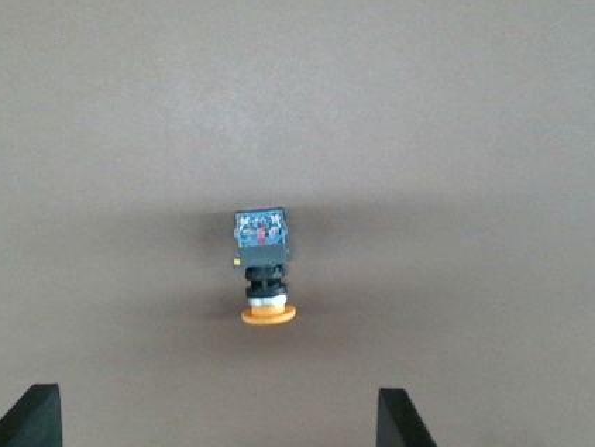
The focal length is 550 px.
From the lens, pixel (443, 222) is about 41.2 centimeters away.
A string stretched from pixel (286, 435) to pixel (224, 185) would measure 19.8 centimeters.
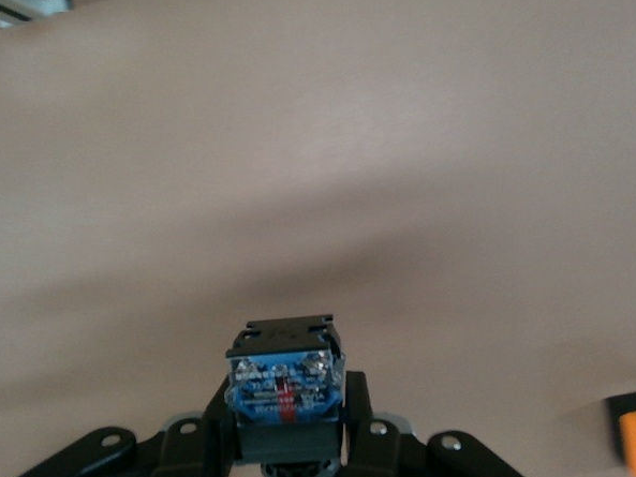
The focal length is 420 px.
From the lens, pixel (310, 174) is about 43.9 centimeters away.
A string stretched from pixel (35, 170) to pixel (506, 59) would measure 50.9 centimeters.
